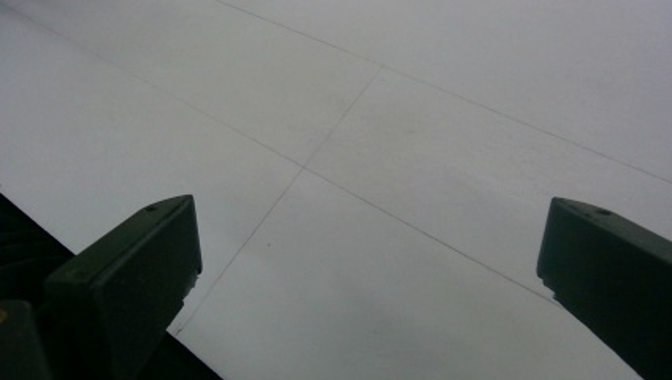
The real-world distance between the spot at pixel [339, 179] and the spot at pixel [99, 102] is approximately seven inches.
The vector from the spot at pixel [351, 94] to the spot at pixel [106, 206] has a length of six inches.
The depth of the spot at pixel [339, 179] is eight inches.
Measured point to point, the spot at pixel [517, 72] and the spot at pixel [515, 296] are six inches apart.
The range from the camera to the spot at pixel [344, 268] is seven inches.
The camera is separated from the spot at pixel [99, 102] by nine inches.
